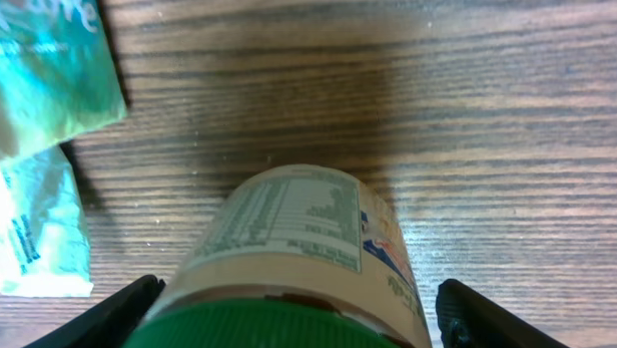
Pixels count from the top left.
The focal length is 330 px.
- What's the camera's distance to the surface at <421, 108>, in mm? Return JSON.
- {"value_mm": 99}
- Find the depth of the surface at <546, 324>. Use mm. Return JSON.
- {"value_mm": 128}
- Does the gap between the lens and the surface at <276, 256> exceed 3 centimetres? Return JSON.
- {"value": true}
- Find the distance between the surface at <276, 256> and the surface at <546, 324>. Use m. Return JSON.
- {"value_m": 0.13}
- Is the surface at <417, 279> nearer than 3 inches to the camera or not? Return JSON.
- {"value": false}
